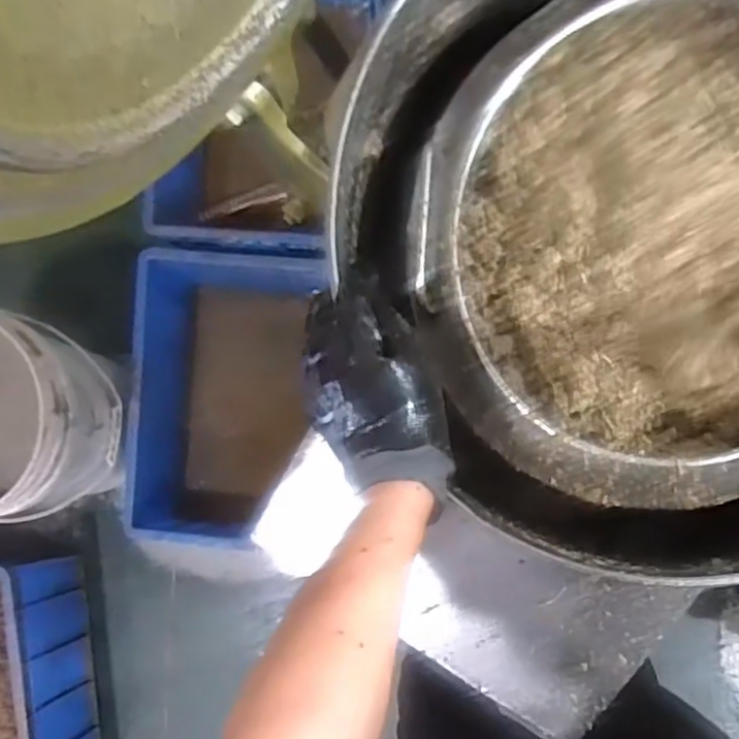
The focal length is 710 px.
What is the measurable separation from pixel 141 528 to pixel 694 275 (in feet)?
3.191

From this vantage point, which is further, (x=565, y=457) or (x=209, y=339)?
(x=209, y=339)

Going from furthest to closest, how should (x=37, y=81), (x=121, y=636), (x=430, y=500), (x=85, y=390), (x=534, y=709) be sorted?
(x=121, y=636)
(x=85, y=390)
(x=534, y=709)
(x=430, y=500)
(x=37, y=81)

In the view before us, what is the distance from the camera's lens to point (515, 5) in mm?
638

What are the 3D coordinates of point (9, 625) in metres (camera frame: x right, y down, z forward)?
(-0.599, 0.436, 1.146)

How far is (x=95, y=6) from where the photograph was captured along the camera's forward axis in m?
0.320

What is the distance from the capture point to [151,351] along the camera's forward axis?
125.1 centimetres

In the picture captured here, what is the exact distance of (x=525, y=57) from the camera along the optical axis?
1.870 ft

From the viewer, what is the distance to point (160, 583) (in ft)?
4.448

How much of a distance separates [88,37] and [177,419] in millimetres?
1095

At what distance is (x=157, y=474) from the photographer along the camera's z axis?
1283 millimetres

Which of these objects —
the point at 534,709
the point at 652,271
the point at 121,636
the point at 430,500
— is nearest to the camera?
the point at 430,500

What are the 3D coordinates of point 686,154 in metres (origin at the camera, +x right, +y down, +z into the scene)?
(0.240, -0.151, 0.576)

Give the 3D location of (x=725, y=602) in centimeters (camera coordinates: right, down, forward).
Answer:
(63.9, 42.2, 119.3)

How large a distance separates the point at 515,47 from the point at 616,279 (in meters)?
0.182

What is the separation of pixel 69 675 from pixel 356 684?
114.5 cm

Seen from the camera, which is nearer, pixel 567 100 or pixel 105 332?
pixel 567 100

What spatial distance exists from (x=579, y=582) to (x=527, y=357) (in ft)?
0.607

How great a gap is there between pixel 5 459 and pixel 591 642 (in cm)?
92.2

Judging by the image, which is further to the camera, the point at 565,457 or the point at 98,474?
the point at 98,474

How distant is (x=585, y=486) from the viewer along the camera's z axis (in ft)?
1.718

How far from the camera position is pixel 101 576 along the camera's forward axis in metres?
1.361

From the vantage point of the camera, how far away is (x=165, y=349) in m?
1.287
